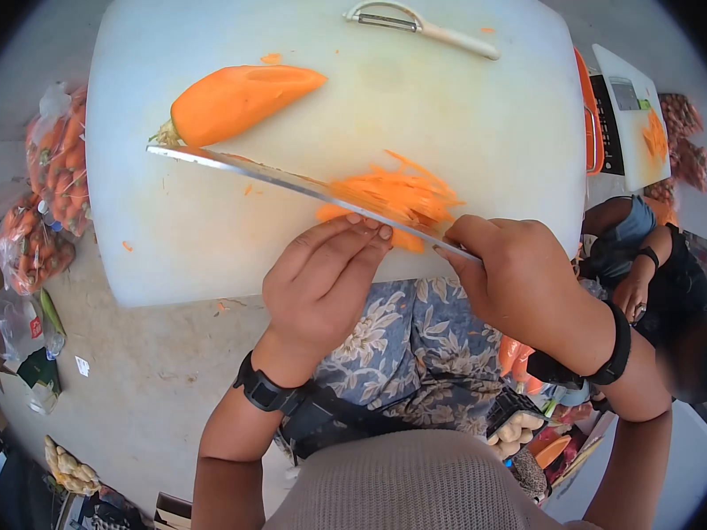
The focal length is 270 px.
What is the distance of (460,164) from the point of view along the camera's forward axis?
21.7cm

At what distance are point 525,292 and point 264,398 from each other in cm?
23.1

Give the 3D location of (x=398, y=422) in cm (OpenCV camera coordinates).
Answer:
(5.7, 19.6, 29.6)

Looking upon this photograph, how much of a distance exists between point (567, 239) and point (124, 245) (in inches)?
19.11

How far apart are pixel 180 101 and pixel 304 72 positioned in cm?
8.9

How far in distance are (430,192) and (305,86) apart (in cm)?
13.0

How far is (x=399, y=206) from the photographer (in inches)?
7.91

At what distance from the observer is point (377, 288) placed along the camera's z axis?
0.846ft

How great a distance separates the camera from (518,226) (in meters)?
0.142

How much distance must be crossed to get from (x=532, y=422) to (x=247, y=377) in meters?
1.084

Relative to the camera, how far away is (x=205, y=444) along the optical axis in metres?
0.225

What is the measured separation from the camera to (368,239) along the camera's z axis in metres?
0.193

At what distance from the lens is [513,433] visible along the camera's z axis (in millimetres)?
702

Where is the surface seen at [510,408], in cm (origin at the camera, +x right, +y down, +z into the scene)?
(54.4, 48.4, 72.5)

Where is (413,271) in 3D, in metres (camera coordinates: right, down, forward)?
(0.061, 0.006, 0.269)

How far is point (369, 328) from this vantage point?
0.270 m

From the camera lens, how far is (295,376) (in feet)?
0.739
